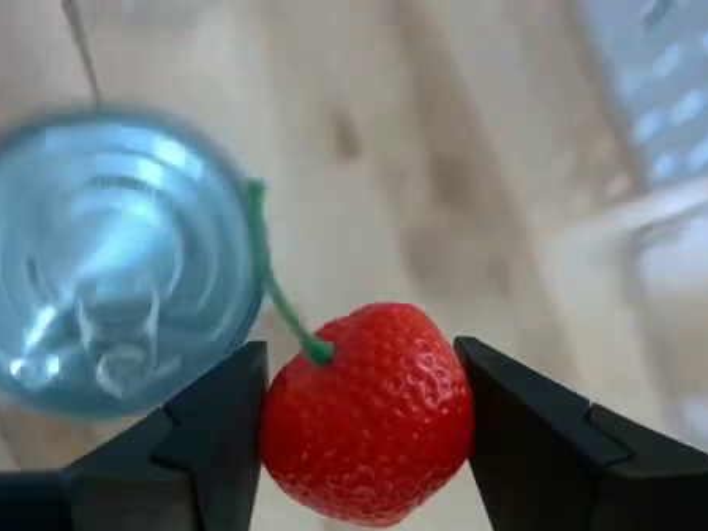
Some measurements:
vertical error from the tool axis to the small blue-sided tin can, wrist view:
Up 0.5 inches.
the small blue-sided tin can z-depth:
5.4 inches.
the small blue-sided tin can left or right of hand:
Left.
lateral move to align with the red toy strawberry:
Left 0.1 inches.
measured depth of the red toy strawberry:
3.3 inches.
